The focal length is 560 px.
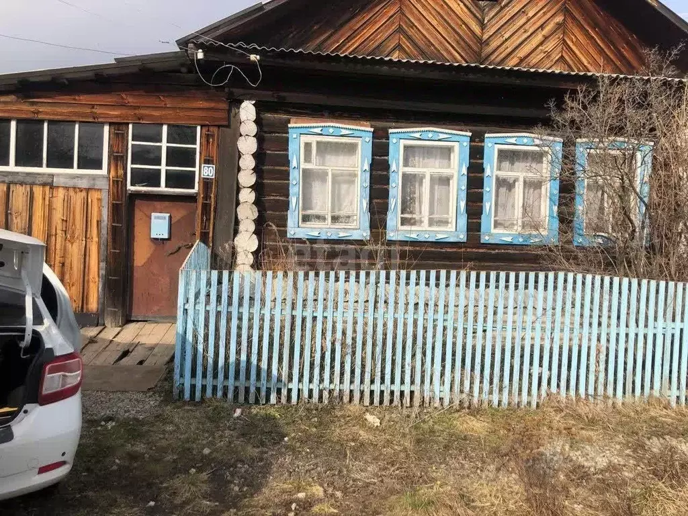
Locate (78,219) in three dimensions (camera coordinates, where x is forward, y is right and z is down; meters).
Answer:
(8.09, -3.83, -0.56)

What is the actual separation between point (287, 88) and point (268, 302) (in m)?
4.25

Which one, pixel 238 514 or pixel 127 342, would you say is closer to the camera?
pixel 238 514

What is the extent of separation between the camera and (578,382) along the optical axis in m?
5.65

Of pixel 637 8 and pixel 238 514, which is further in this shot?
pixel 637 8

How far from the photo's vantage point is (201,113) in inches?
319

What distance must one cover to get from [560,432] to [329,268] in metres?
4.38

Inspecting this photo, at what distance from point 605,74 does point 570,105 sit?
782 millimetres

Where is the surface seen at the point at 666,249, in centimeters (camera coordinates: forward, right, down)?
(641, 368, -10)

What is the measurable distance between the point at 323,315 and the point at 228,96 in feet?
14.1

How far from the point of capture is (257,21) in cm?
825

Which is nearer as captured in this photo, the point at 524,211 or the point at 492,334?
the point at 492,334

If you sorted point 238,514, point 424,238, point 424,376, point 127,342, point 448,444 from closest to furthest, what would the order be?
point 238,514, point 448,444, point 424,376, point 127,342, point 424,238

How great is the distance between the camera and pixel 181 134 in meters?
8.19

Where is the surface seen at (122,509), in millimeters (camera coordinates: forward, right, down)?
(3498, -1381, 1569)

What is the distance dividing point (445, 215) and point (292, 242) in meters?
2.46

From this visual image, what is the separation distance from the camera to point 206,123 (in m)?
8.13

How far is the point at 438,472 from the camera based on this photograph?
409 cm

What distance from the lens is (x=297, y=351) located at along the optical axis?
204 inches

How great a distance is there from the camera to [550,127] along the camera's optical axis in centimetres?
888

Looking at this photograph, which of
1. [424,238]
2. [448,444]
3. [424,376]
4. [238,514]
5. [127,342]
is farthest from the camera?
[424,238]

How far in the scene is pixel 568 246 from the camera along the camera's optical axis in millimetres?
8000

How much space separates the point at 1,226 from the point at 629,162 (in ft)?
27.2
